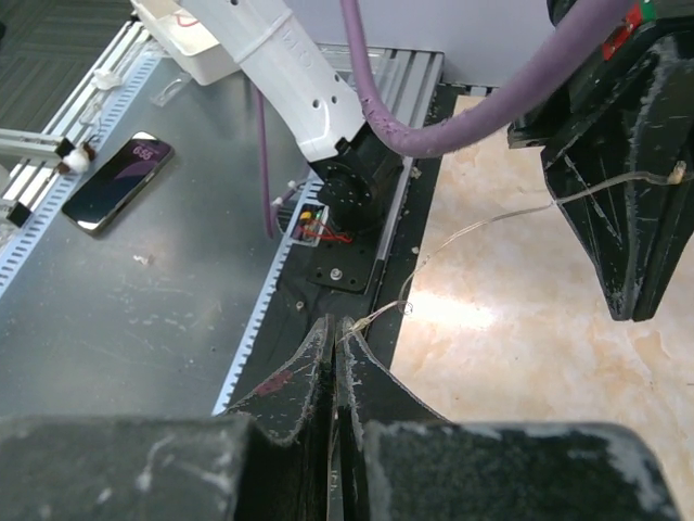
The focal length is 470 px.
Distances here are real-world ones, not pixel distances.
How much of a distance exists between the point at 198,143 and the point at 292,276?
0.274m

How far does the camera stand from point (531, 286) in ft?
1.650

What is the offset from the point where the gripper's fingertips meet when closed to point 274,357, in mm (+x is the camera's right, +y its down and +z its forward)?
(-73, 82, 349)

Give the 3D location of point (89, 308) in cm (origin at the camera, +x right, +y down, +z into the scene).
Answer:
(-31.2, 5.8, 56.4)

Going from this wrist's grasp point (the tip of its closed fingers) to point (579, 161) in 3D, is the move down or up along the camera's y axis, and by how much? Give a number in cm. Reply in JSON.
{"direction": "up", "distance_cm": 6.5}

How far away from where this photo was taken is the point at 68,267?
0.601m

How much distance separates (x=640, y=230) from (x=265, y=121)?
1.898ft

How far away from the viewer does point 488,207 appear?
0.559 metres

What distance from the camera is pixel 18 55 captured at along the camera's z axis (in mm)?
2262

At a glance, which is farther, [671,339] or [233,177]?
[233,177]

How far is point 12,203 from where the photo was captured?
2.093 ft

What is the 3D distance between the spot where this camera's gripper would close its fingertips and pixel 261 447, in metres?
0.113

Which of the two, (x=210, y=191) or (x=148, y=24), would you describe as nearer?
(x=210, y=191)

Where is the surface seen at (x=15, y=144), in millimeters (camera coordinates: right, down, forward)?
(-499, -174, 701)

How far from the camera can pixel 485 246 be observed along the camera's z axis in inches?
21.07

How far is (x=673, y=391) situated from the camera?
431 millimetres

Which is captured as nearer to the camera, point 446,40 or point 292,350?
point 292,350

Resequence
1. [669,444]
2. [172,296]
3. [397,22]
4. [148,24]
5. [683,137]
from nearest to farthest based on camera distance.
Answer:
[683,137]
[669,444]
[172,296]
[397,22]
[148,24]

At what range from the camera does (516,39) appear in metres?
0.649

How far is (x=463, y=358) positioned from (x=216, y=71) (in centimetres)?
56.2

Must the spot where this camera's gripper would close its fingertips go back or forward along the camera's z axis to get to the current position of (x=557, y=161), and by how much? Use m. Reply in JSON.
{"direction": "forward", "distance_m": 0.067}

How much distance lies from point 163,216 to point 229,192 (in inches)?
3.64

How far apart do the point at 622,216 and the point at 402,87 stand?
0.543m

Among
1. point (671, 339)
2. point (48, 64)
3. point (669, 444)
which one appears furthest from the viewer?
point (48, 64)

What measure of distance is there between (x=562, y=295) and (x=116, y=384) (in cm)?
49.0

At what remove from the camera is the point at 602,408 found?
0.433m

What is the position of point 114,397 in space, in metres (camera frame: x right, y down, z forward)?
(-0.251, 0.148, 0.503)
